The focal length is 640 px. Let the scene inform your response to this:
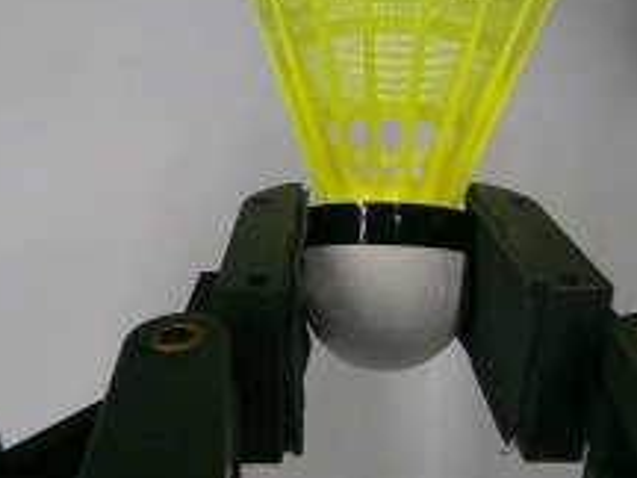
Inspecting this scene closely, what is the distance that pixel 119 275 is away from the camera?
0.623 feet

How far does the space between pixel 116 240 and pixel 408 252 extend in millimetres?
137

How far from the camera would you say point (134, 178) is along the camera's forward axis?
20.9 cm

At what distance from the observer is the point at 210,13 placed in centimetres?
24.6

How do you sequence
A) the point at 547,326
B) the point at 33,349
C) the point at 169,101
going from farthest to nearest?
the point at 169,101, the point at 33,349, the point at 547,326

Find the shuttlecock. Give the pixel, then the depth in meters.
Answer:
[402, 48], 0.080 meters

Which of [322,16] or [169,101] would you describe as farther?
[169,101]

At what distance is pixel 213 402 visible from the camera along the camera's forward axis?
0.206 feet

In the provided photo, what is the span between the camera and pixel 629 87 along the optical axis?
0.195 meters

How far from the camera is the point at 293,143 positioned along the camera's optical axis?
8.08 inches

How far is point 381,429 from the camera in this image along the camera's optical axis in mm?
154

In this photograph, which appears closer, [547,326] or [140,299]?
[547,326]

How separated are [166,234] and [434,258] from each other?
0.128 m

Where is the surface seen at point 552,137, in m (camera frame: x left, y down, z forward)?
(-0.071, -0.031, 0.190)

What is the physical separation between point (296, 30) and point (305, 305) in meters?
0.037

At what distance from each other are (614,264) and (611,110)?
5.4 centimetres

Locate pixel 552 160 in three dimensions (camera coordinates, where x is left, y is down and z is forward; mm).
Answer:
(-69, -23, 186)

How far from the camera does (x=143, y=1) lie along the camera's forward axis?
10.13 inches
